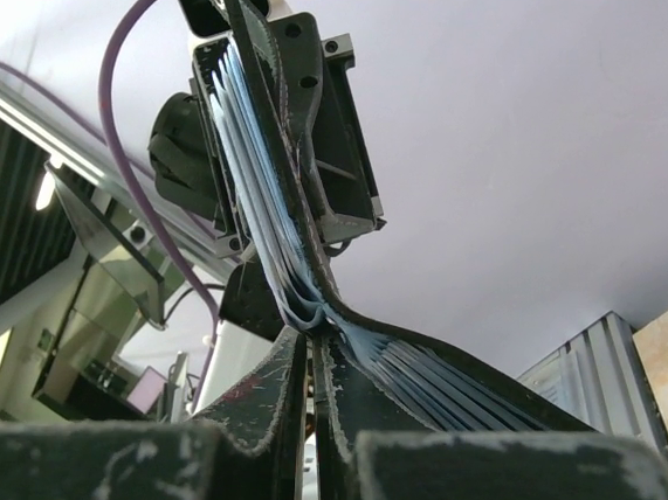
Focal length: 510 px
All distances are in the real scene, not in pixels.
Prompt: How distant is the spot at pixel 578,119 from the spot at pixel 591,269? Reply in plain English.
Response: A string stretched from the spot at pixel 591,269 to the spot at pixel 578,119 would measure 191 millimeters.

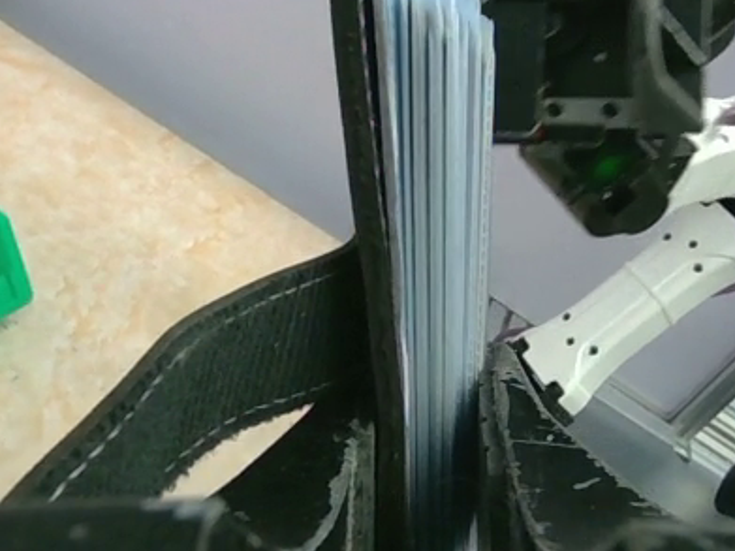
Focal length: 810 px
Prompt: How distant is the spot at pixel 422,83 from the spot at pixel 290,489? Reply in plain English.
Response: A string stretched from the spot at pixel 290,489 to the spot at pixel 422,83 would measure 59 millimeters.

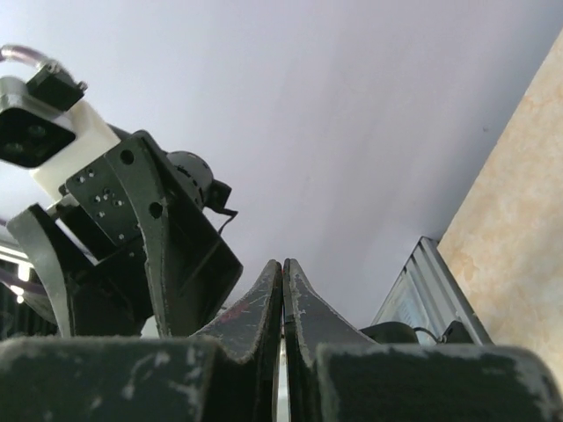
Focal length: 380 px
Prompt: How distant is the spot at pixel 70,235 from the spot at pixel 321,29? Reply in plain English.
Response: A string stretched from the spot at pixel 321,29 to the spot at pixel 70,235 would measure 464 millimeters.

